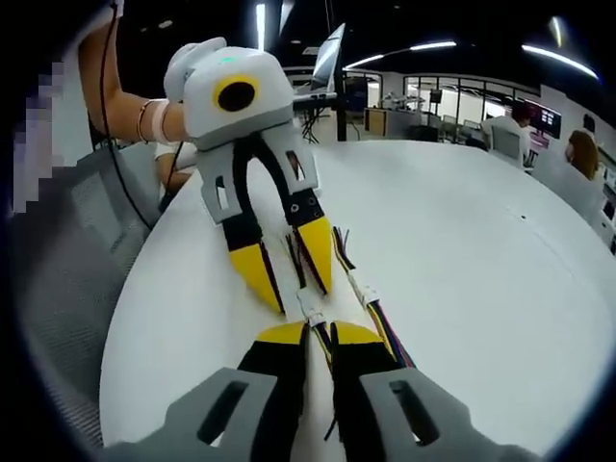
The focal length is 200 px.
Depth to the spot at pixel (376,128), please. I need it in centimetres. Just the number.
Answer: 441.1
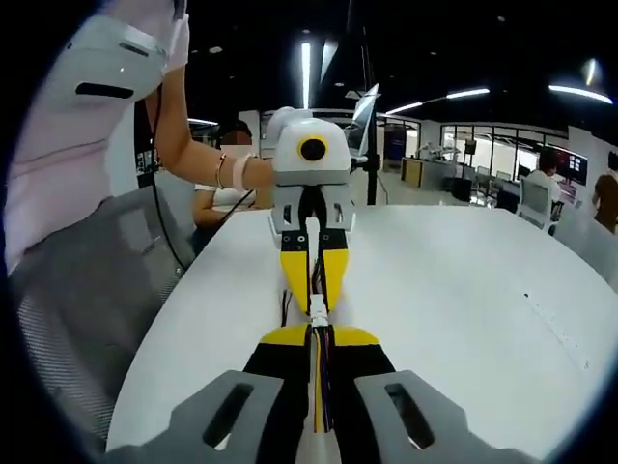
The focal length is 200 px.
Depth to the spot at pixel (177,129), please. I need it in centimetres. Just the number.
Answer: 28.4
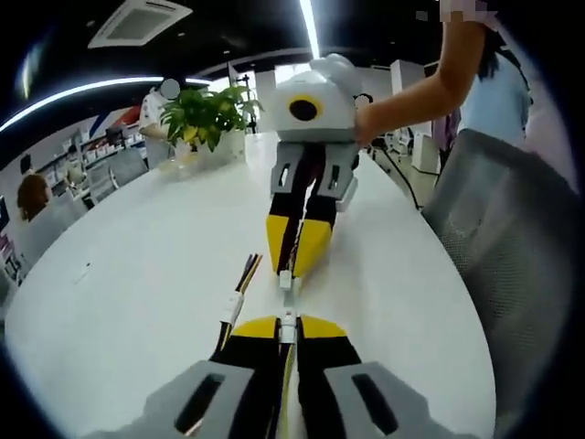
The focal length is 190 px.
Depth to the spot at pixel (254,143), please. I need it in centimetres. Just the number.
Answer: 109.4
